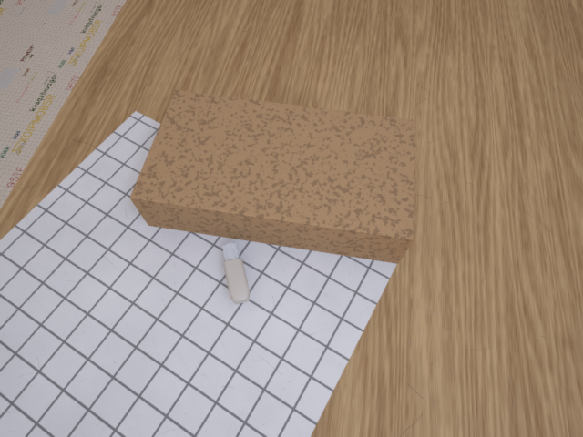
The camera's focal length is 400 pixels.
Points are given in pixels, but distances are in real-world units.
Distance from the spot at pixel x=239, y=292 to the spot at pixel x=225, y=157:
109 mm
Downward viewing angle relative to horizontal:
62 deg
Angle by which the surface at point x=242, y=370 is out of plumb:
90 deg
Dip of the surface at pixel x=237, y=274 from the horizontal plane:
1 deg
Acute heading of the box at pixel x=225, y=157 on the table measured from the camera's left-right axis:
9 deg
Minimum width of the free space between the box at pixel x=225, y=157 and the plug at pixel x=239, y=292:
7 mm
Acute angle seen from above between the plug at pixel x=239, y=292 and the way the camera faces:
16 deg
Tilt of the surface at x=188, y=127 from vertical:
90 deg
